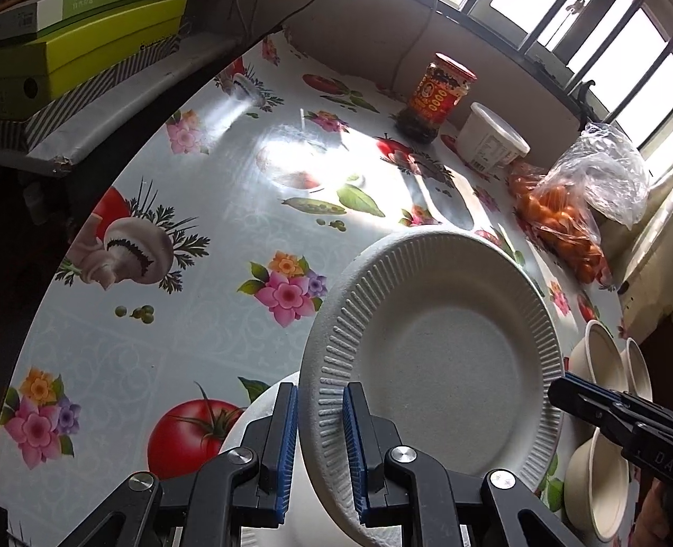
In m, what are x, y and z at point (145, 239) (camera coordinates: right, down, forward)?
(-0.128, -0.026, 0.192)

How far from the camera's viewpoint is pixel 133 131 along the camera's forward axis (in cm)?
31.5

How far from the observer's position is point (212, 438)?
14.5cm

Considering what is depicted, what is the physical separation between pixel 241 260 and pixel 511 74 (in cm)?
65.8

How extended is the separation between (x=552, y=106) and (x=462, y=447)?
0.730 meters

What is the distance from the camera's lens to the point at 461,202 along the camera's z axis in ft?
1.262

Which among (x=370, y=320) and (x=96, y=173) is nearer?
(x=370, y=320)

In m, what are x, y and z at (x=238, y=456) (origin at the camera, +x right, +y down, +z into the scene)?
(-0.025, 0.047, 0.071)

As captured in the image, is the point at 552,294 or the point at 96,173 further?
the point at 552,294

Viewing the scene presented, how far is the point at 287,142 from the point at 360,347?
250 millimetres

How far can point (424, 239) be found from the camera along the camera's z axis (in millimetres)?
159

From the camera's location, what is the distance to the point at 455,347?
15.9 cm

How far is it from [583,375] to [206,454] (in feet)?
1.145

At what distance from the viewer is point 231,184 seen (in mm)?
249

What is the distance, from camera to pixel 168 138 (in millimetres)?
233

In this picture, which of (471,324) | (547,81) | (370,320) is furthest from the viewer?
(547,81)

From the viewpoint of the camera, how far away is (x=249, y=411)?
0.150m

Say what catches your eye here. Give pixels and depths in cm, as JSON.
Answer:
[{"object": "white plate", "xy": [446, 373], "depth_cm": 15.1}, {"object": "table", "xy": [192, 252], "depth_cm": 20.2}]
